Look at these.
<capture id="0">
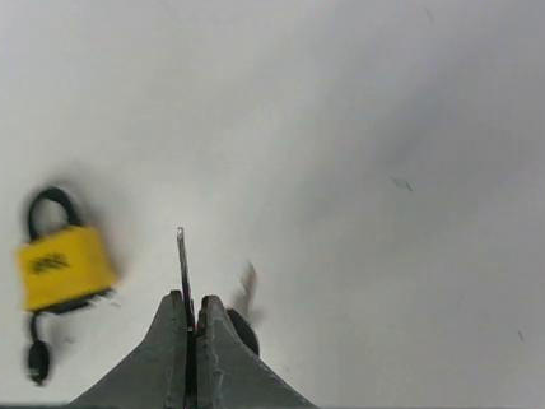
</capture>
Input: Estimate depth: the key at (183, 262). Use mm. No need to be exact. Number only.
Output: 288
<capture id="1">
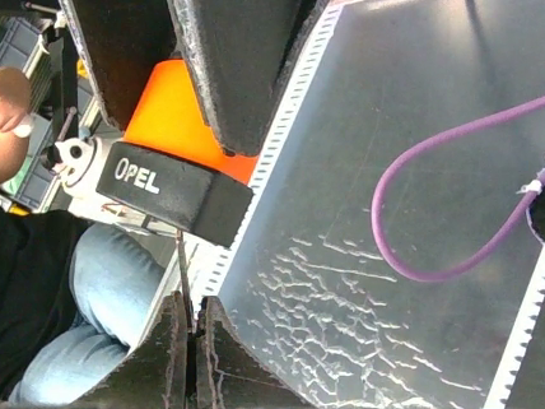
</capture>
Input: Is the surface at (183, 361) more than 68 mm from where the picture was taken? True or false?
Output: True
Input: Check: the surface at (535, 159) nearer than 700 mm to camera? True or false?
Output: True
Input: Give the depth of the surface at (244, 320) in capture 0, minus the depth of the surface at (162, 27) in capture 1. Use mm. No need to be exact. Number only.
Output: 131
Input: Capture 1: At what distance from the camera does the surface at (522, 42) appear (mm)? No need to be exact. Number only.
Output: 552
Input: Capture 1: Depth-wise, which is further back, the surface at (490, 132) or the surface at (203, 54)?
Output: surface at (490, 132)
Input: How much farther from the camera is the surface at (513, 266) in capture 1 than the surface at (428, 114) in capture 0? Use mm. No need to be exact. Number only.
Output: 171
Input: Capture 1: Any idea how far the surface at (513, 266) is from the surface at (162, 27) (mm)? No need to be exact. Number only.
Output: 379
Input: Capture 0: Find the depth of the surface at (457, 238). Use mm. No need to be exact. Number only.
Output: 280
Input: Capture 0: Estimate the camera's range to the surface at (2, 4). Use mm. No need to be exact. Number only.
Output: 294
